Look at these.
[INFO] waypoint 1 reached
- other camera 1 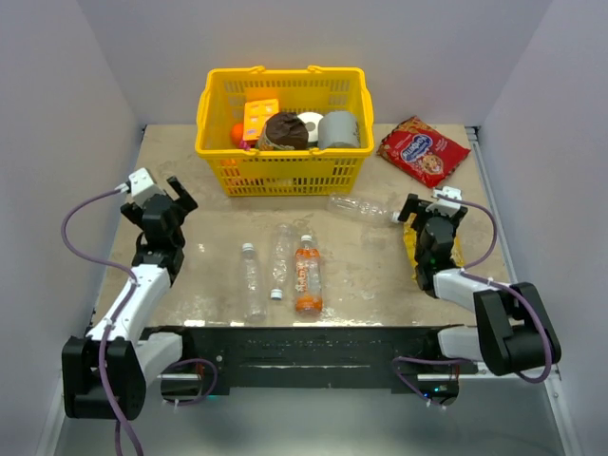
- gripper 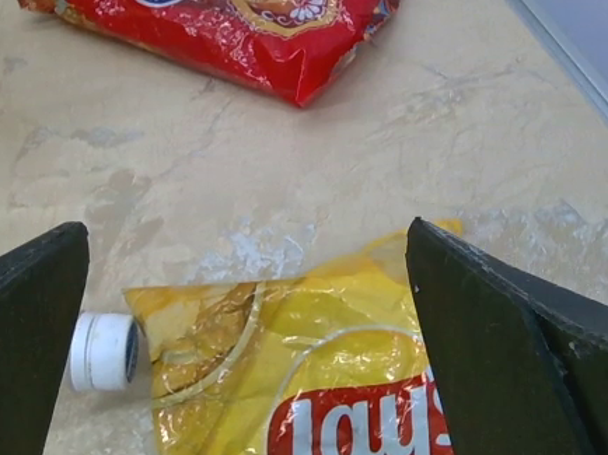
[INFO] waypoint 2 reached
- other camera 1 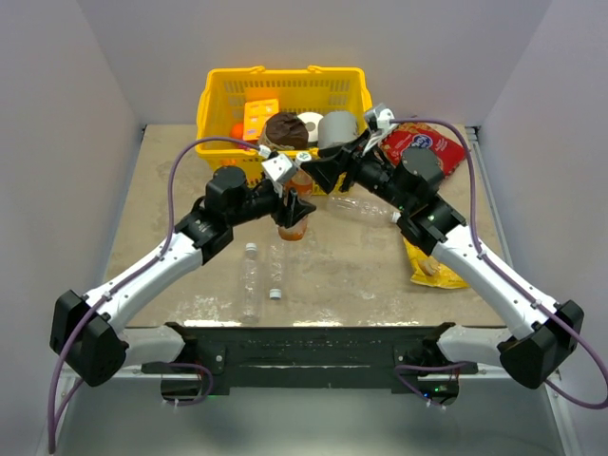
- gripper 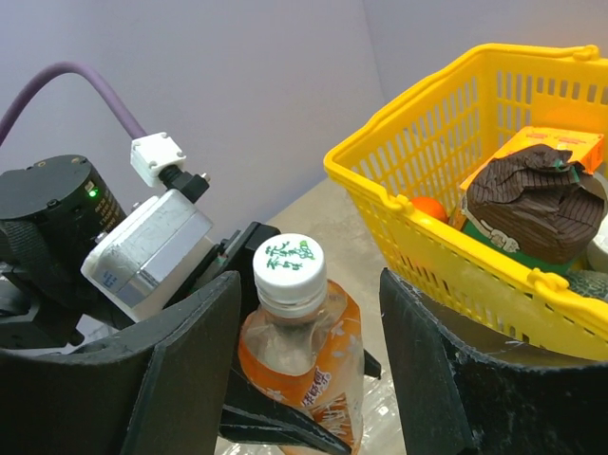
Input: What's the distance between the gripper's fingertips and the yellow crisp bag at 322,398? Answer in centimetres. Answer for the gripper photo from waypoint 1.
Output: 9.3
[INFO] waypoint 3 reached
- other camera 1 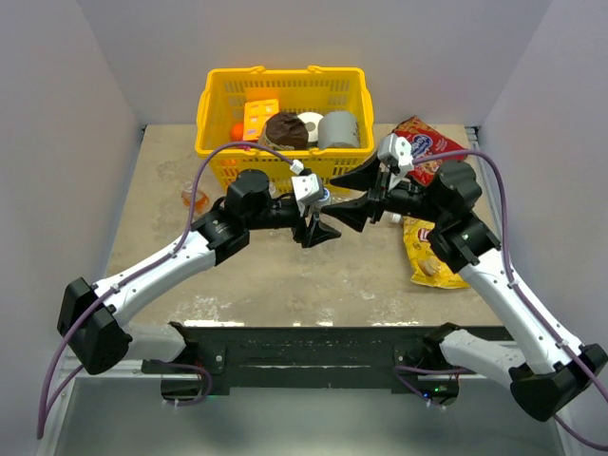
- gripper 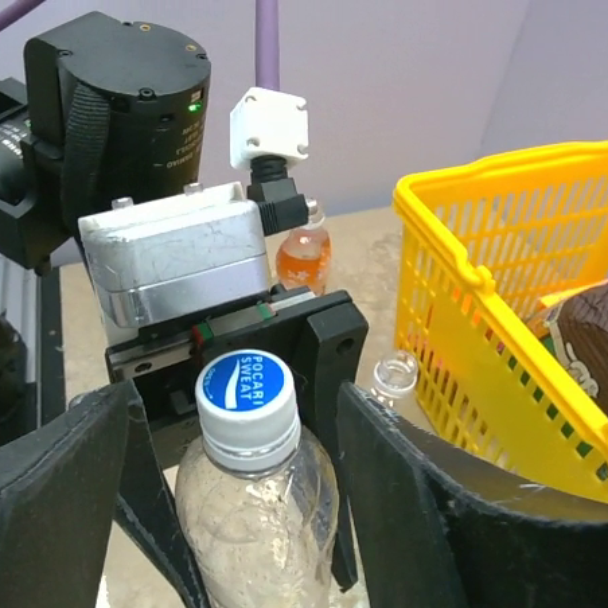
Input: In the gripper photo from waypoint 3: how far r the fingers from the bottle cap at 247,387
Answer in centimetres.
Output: 0.6
